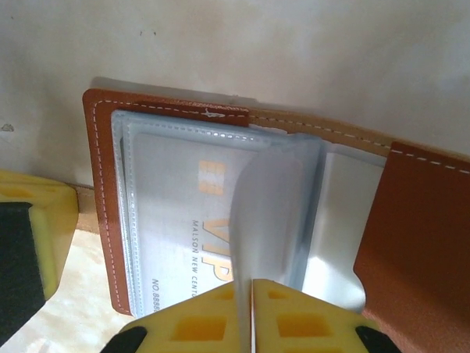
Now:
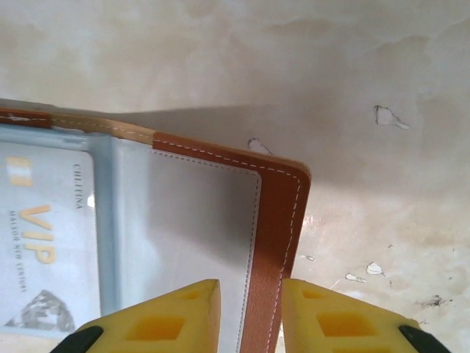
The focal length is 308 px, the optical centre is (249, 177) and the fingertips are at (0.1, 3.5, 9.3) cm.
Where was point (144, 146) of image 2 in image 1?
[369, 155]
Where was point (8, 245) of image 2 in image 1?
[187, 256]
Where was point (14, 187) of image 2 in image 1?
[202, 195]
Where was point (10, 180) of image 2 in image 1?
[199, 187]
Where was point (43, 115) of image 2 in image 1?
[241, 111]
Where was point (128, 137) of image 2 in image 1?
[345, 141]
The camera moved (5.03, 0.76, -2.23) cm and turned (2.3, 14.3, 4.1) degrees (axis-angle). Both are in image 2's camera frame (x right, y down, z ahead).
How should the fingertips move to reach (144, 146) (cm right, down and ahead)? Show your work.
Match in image 1: (369, 155)
Lens distortion: small
Corrected for the turn = (369, 155) rotated by (-2.3, -14.3, -4.1) degrees = (285, 163)
Parallax in x = 285 - 144 = 141 px
Pixels from centre = 285 - 249 = 36 px
Depth = (focal length × move right - pixels from centre × move ahead) / parallax = (308 × 5.03 - 36 × (-2.23)) / 141 = (1549.24 - (-80.28)) / 141 = 1629.52 / 141 = 11.6 cm
Right of the camera = (x - centre x) × depth / focal length = (144 - 249) × 11.6 / 308 = -4.0 cm
Down from the camera = (y - centre y) × depth / focal length = (146 - 177) × 11.6 / 308 = -1.2 cm
From the fingertips = (right, down, depth) - fingertips = (-4.0, -1.2, 11.6) - (0.1, 3.5, 9.3) = (-4.1, -4.7, 2.3) cm
Is that point where the fingertips would close? no
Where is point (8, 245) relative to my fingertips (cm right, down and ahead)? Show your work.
Match in image 1: (187, 256)
Lens distortion: small
Corrected for the turn = (187, 256) rotated by (-2.3, -14.3, -4.1) degrees = (107, 284)
Parallax in x = 107 - 8 = 99 px
Pixels from centre = 107 - 249 = -142 px
Depth = (focal length × move right - pixels from centre × move ahead) / parallax = (308 × 5.03 - (-142) × (-2.23)) / 99 = (1549.24 - 316.66) / 99 = 1232.58 / 99 = 12.5 cm
Right of the camera = (x - centre x) × depth / focal length = (8 - 249) × 12.5 / 308 = -9.8 cm
Down from the camera = (y - centre y) × depth / focal length = (245 - 177) × 12.5 / 308 = 2.8 cm
From the fingertips = (right, down, depth) - fingertips = (-9.8, 2.8, 12.5) - (0.1, 3.5, 9.3) = (-9.9, -0.7, 3.2) cm
Is that point where the fingertips would close? no
